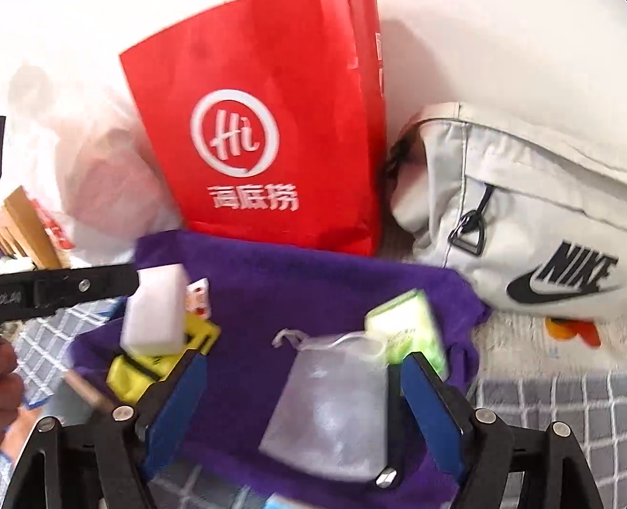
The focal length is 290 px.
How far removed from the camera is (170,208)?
34.6 cm

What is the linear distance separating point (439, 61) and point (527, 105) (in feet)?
0.366

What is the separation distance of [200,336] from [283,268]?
0.107 m

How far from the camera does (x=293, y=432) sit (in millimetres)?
181

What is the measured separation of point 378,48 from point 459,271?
8.51 inches

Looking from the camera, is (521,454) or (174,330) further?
(174,330)

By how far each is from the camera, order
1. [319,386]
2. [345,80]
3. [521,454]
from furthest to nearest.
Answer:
1. [319,386]
2. [345,80]
3. [521,454]

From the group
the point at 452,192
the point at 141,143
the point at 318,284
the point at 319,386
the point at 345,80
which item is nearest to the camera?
the point at 345,80

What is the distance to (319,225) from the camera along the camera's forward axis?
274mm

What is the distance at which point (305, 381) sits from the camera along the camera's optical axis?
0.689ft

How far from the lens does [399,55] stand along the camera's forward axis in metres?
0.249

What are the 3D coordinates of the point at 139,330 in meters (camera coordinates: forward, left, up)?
(0.212, 0.147, -0.062)

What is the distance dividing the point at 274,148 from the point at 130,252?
0.755ft

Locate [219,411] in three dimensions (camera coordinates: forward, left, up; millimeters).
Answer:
(203, 75, -124)

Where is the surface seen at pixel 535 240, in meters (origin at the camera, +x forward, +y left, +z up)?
(0.190, -0.181, 0.015)

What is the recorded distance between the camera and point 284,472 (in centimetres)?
15.7

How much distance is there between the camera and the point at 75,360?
0.204 metres

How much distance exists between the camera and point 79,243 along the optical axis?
0.282 m

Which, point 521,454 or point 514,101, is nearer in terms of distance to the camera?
point 521,454

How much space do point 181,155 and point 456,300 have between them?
0.939ft

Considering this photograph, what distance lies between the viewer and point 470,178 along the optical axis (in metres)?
0.210

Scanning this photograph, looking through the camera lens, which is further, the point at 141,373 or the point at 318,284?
the point at 318,284

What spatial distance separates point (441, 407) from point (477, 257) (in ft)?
0.617
